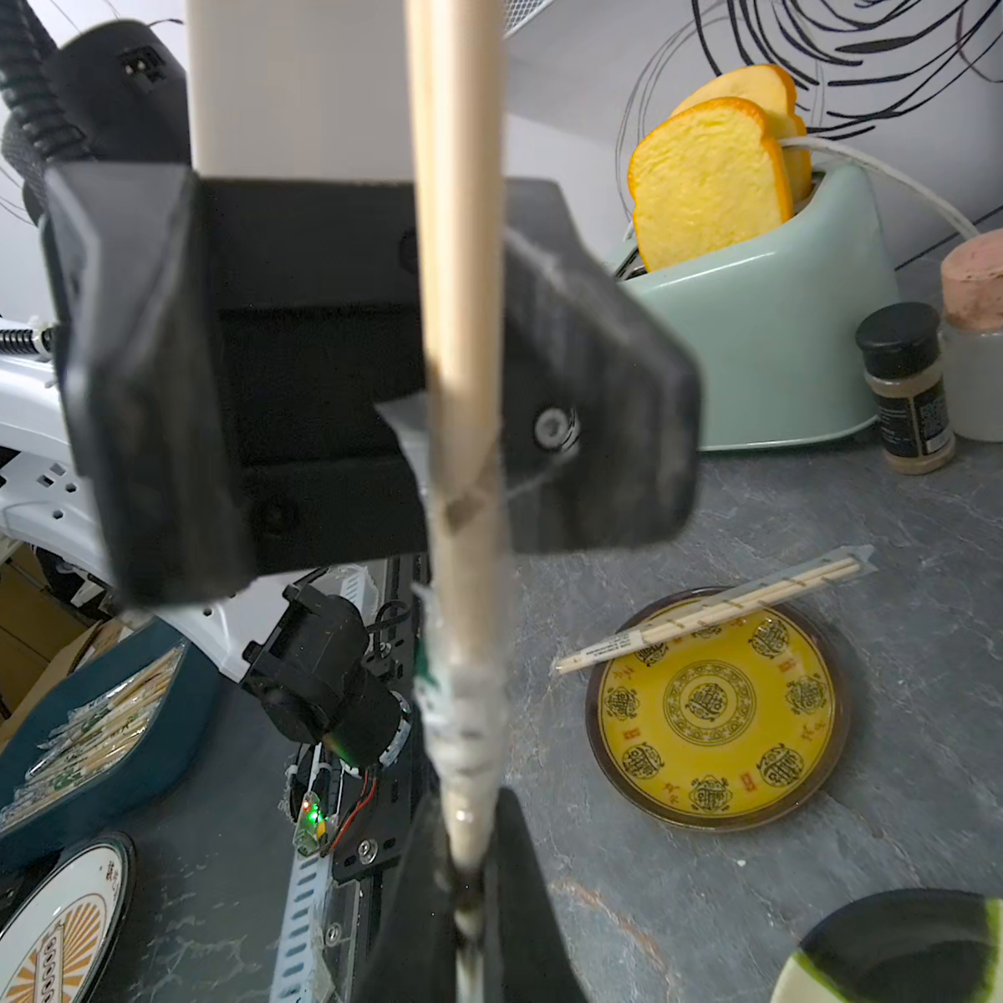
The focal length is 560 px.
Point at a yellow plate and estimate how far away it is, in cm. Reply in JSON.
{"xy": [718, 715], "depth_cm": 34.0}
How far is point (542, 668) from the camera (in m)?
0.444
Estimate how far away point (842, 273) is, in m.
0.360
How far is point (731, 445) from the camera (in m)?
0.464
